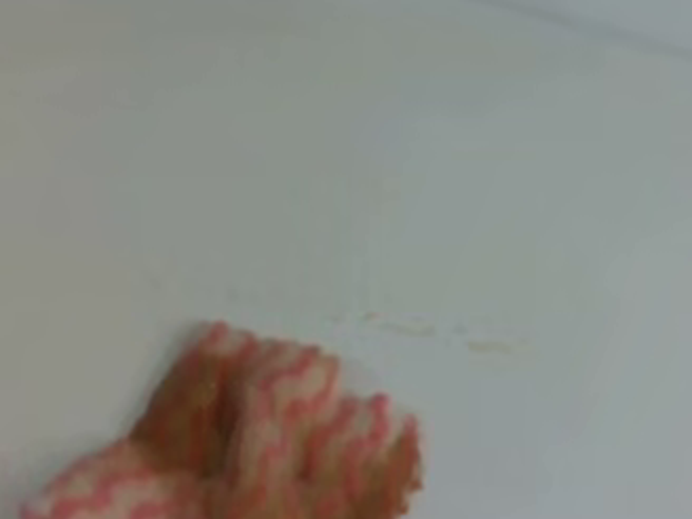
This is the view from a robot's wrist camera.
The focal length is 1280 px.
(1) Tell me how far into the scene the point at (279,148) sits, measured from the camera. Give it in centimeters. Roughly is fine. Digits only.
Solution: 51
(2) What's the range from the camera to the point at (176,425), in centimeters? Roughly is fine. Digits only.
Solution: 40
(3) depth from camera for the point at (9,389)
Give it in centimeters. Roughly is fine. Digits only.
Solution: 41
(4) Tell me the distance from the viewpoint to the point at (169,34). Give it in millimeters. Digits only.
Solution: 555
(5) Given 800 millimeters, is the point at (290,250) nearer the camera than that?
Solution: Yes.
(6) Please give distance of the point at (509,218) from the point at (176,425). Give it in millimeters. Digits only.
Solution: 162
